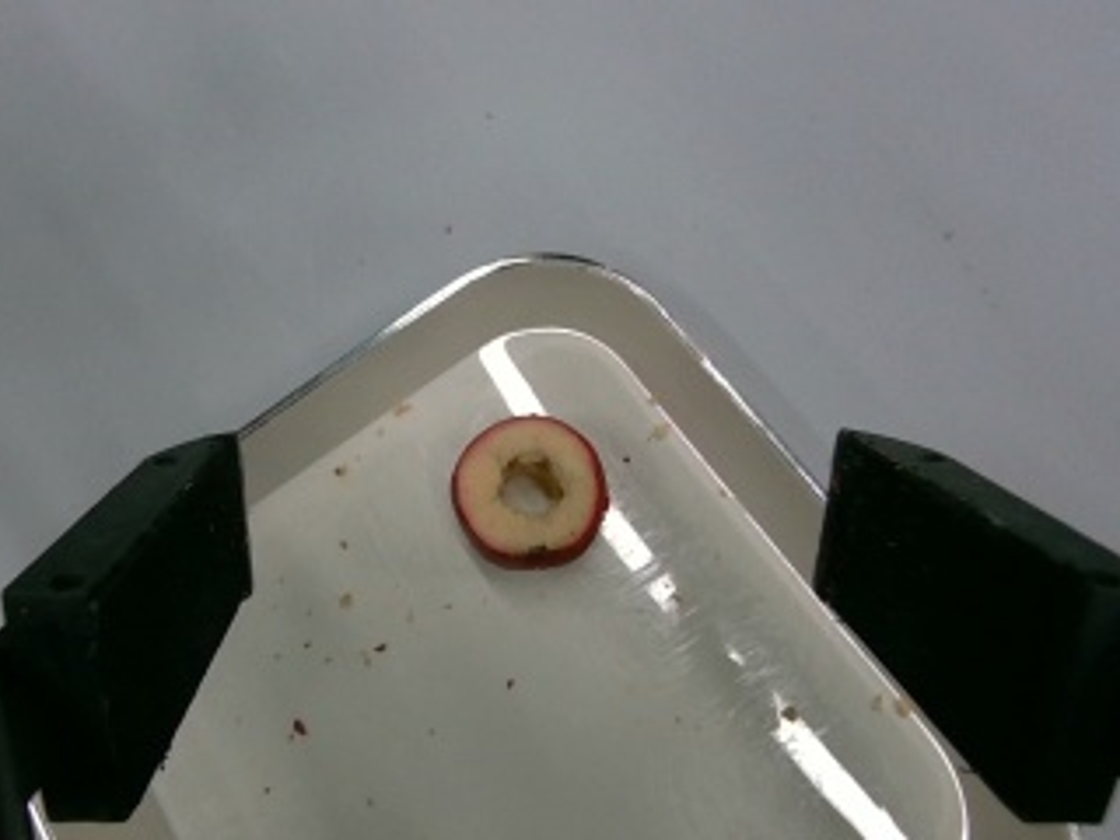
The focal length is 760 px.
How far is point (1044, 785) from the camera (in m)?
0.066
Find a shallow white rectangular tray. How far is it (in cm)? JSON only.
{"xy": [621, 694], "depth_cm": 14.5}
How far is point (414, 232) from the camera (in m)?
0.181
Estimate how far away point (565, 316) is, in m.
0.164
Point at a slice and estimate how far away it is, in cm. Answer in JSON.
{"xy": [530, 495], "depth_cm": 14.8}
